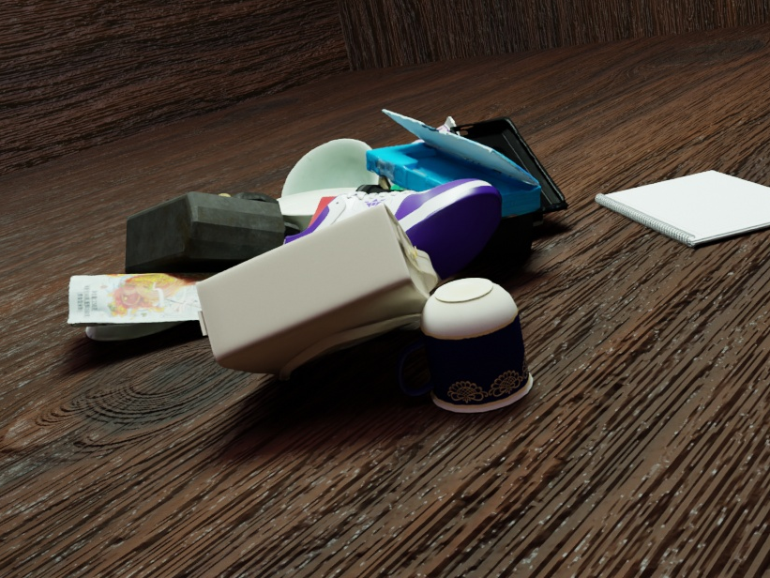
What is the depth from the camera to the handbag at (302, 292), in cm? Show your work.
Edge pixels: (209, 346), (427, 254)
True size across the line of sight ≈ 21.4 cm
Size in pixels = √((427 - 209)² + (346 - 254)²) = 237 px
Focal length ≈ 860 px
Depth = focal length × true size / size in pixels = 860 × 21.4 / 237 = 77.7 cm
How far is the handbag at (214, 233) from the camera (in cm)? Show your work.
Edge pixels: (125, 232), (286, 232)
True size across the line of sight ≈ 20.9 cm
Size in pixels = 286 - 125 = 161 px
Depth = focal length × true size / size in pixels = 860 × 20.9 / 161 = 111.6 cm
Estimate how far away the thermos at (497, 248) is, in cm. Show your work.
Edge pixels: (358, 188), (553, 209)
True size across the line of sight ≈ 23.7 cm
Size in pixels = √((553 - 358)² + (209 - 188)²) = 196 px
Depth = focal length × true size / size in pixels = 860 × 23.7 / 196 = 104.0 cm
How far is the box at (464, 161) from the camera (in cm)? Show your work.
Edge pixels: (366, 152), (540, 201)
True size across the line of sight ≈ 21.0 cm
Size in pixels = √((540 - 366)² + (201 - 152)²) = 181 px
Depth = focal length × true size / size in pixels = 860 × 21.0 / 181 = 99.8 cm
